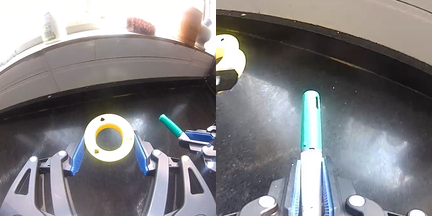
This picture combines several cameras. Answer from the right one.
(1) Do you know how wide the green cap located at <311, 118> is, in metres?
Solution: 0.014 m
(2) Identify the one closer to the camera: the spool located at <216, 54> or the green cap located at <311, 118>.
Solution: the green cap
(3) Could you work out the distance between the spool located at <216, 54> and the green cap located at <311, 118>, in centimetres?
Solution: 11.1 cm
